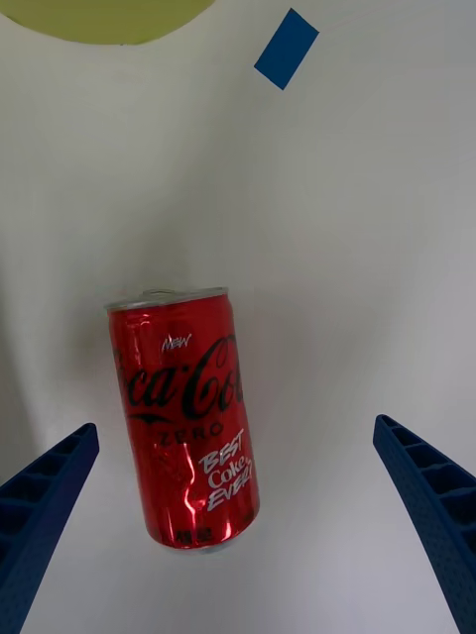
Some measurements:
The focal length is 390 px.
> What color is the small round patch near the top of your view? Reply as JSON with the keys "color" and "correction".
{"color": "blue", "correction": "The small patch is rectangular, not round."}
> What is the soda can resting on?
The soda can is resting on a plain whitish surface.
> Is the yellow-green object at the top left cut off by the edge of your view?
Yes, only part of the yellow-green object is in view.
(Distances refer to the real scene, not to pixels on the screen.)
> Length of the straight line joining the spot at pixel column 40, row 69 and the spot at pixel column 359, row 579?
about 32.4 cm
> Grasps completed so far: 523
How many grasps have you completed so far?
I have completed 523 grasps so far.
